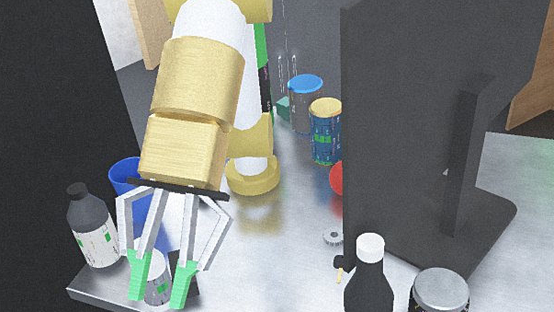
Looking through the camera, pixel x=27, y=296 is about 1197mm away.
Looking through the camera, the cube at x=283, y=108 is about 1203mm away.
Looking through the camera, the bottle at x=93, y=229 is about 832mm away.
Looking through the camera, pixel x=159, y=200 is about 448mm away.
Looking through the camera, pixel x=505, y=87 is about 888mm away.
